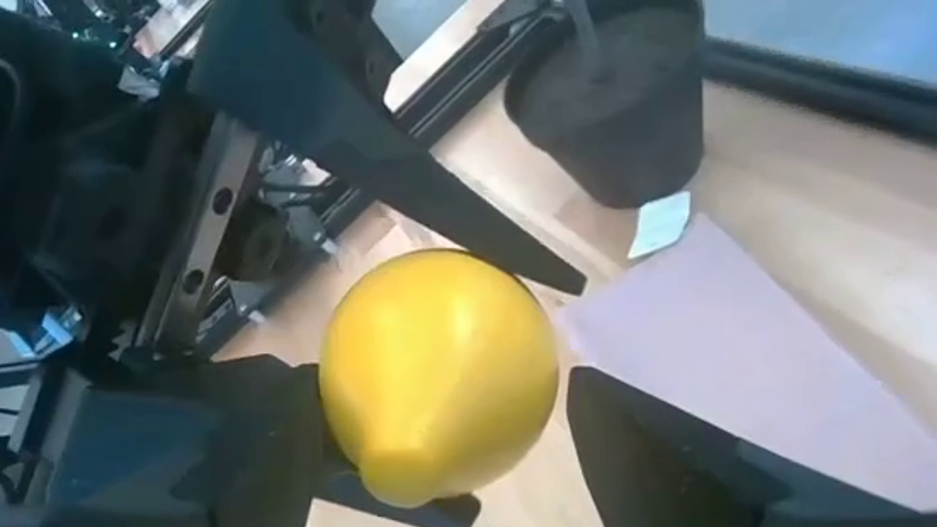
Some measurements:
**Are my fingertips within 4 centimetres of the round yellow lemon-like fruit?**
yes

